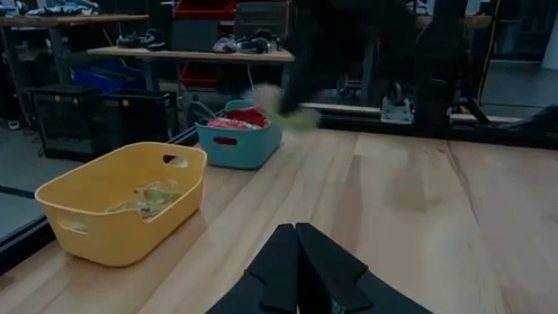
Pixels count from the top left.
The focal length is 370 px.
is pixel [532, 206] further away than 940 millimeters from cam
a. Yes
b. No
b
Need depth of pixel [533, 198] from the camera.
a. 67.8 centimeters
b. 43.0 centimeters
b
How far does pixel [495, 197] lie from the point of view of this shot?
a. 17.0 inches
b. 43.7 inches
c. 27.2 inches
a
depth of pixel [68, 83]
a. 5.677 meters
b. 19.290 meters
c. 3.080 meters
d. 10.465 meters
c
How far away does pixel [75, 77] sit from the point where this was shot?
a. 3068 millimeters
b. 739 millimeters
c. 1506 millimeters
a
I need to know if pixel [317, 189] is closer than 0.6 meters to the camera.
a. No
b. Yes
b
